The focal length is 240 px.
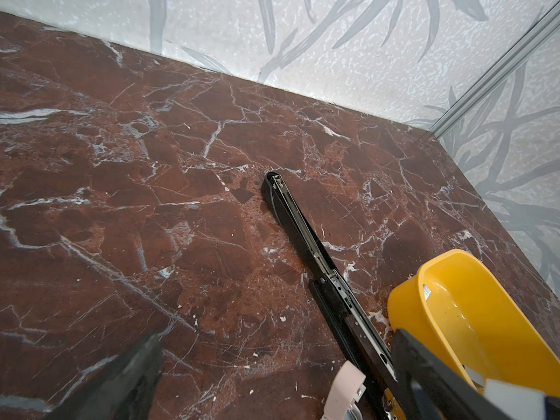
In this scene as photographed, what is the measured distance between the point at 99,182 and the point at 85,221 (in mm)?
45

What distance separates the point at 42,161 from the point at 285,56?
0.439m

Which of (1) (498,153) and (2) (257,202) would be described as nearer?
(2) (257,202)

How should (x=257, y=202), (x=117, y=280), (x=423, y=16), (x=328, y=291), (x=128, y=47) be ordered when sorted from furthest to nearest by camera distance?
1. (x=423, y=16)
2. (x=128, y=47)
3. (x=257, y=202)
4. (x=328, y=291)
5. (x=117, y=280)

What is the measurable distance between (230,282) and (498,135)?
80.6cm

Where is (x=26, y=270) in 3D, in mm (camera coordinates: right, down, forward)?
(-201, 44, 182)

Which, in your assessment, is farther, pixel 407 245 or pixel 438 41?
pixel 438 41

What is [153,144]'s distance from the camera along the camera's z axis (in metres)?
0.295

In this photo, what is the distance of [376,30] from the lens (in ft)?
1.633

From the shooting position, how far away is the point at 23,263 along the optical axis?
7.24 inches

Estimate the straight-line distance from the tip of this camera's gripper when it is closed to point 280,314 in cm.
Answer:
16.0

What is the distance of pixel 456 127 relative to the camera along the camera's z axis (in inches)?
29.21

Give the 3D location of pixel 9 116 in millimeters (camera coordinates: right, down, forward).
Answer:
(-283, -92, 240)

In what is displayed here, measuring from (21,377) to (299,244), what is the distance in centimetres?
24.4

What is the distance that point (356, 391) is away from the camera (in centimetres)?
17.0

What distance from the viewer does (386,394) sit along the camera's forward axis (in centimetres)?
23.7

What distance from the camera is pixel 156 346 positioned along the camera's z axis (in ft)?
0.298

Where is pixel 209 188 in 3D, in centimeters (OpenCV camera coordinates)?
(-8.9, -2.6, 29.3)

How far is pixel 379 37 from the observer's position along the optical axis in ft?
1.677

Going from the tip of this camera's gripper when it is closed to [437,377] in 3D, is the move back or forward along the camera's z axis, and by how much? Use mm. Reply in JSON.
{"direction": "back", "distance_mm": 25}

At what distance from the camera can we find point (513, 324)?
30.6 cm

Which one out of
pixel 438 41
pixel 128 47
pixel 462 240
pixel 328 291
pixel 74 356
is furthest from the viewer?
pixel 438 41

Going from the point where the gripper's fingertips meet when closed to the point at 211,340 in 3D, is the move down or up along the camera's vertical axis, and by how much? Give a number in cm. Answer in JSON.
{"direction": "down", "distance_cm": 5.8}

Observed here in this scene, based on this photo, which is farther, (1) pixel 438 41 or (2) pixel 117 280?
(1) pixel 438 41

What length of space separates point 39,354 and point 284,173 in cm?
30.4

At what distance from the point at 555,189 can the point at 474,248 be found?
0.294 m

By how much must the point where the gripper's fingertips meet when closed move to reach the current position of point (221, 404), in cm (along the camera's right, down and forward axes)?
(-4.5, 9.5, 9.4)
